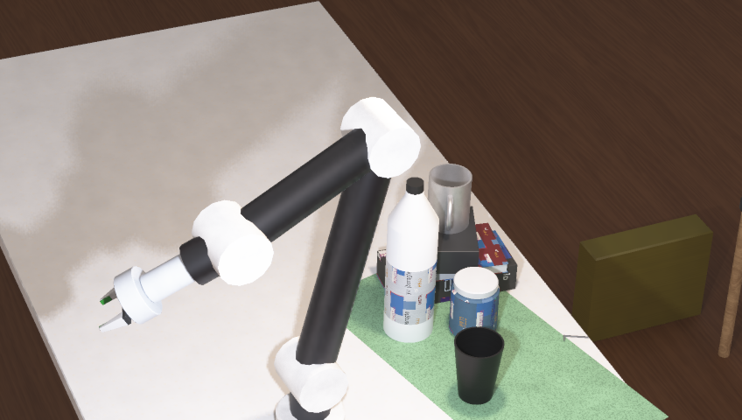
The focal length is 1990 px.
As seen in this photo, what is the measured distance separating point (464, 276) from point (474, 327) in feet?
0.465

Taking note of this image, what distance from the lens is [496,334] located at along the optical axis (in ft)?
10.910

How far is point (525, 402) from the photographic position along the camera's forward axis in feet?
11.003

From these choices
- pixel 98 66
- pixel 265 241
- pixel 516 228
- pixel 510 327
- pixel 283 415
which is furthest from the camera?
pixel 516 228

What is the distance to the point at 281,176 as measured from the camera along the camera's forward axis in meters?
3.884

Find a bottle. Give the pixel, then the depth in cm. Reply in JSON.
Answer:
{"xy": [410, 266], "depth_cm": 337.8}

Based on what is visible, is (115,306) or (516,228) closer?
(115,306)

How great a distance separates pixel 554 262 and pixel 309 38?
3.917ft

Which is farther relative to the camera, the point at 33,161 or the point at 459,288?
the point at 33,161

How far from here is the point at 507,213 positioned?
5380mm

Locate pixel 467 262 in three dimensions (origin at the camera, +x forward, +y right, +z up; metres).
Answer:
(3.501, 0.170, -0.093)

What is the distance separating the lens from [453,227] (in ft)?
11.549

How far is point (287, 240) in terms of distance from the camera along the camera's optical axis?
12.180ft

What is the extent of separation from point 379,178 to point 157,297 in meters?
0.386

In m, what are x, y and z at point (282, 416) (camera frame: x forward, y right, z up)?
(3.256, -0.146, -0.338)

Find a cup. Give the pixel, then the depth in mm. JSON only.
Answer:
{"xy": [477, 363], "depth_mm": 3278}

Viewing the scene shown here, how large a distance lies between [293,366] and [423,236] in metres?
0.332

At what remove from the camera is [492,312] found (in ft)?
11.319

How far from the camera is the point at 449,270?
3510 millimetres
